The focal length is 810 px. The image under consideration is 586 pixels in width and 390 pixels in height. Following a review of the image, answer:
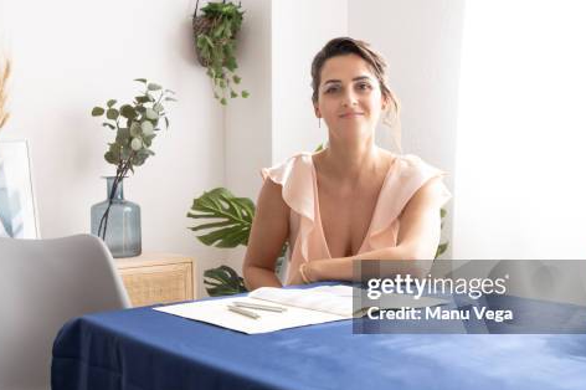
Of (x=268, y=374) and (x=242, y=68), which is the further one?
(x=242, y=68)

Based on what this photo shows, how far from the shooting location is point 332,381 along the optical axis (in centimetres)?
93

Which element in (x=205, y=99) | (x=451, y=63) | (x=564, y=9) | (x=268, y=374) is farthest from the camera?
(x=205, y=99)

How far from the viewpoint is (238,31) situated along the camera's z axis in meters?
3.78

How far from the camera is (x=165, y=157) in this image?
12.0ft

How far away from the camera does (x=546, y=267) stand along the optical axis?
129cm

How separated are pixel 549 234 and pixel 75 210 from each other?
1.90 meters

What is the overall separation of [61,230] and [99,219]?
0.78ft

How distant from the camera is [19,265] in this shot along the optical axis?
2071 millimetres

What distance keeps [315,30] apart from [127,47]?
0.86 metres

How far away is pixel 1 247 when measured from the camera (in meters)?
2.05

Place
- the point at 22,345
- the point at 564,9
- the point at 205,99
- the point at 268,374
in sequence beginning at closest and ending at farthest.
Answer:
the point at 268,374 < the point at 22,345 < the point at 564,9 < the point at 205,99

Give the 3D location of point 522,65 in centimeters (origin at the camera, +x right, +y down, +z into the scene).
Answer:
(80, -46, 285)

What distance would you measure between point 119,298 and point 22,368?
296mm

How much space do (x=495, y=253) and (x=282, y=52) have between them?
4.55ft

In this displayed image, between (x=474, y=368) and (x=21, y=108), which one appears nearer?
(x=474, y=368)

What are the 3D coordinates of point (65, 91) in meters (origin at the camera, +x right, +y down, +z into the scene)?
(-0.94, -0.43, 3.34)

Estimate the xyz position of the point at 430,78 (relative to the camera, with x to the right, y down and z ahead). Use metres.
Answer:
(0.56, -0.47, 3.28)

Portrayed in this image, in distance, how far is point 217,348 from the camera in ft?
3.63

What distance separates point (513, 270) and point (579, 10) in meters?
1.66

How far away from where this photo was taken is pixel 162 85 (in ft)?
11.9

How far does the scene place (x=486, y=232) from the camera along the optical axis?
9.55 feet

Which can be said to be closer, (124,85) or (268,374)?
(268,374)
